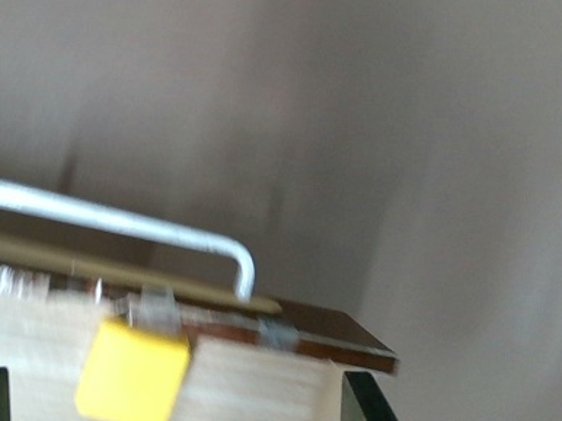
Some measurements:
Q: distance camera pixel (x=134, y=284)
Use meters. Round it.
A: ~0.30 m.
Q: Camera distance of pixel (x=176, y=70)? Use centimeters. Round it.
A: ~43 cm.
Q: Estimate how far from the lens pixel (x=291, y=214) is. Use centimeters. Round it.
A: ~48 cm.
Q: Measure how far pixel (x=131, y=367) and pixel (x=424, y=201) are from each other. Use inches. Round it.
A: ~12 in.
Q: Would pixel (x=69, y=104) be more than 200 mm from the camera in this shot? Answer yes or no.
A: Yes.
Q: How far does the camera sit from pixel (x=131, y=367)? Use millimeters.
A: ~300 mm.
